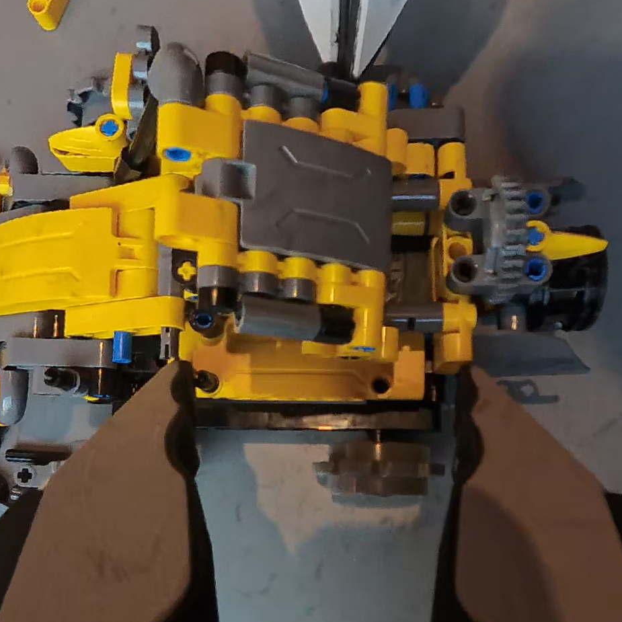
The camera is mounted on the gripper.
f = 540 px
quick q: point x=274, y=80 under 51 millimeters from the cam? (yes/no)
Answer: No.
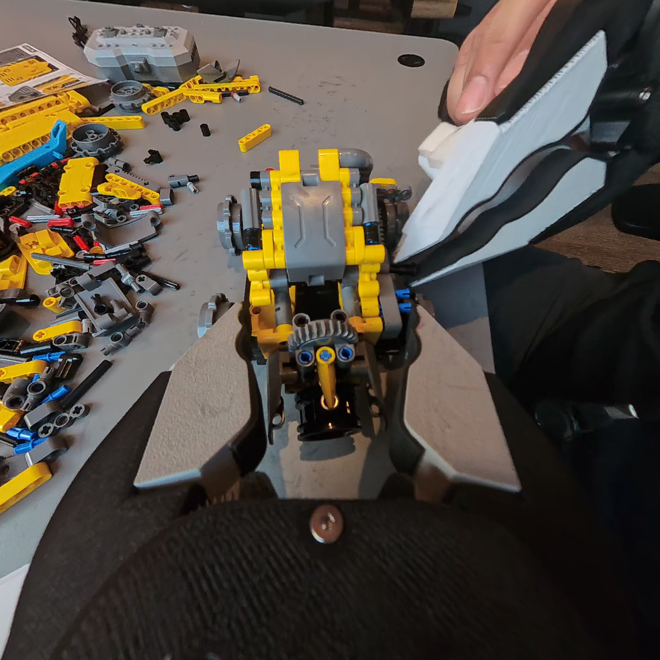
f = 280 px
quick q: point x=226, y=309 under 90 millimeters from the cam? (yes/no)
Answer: No.
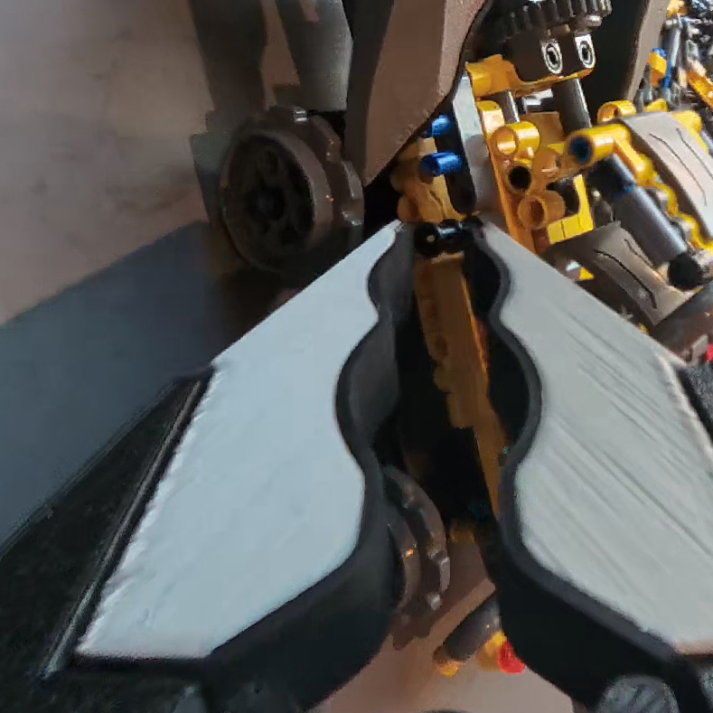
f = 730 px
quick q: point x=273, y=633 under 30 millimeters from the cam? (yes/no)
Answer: No.
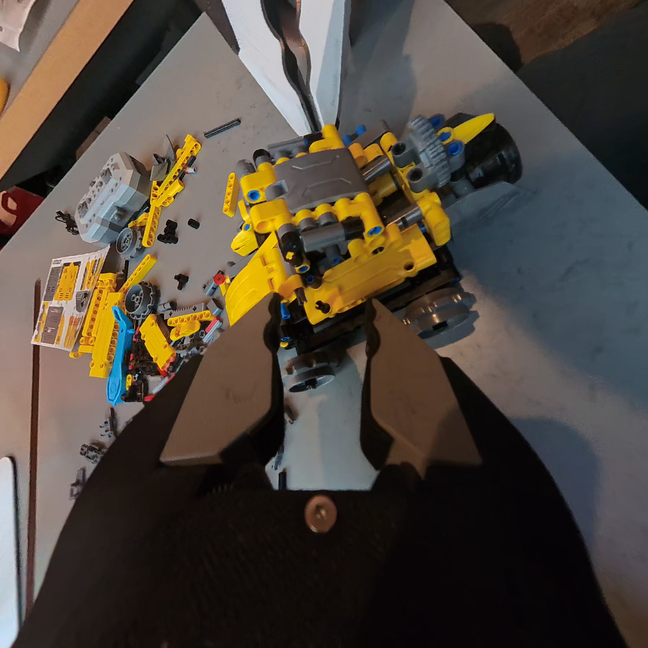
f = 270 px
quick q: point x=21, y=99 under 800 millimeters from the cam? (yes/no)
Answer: Yes.
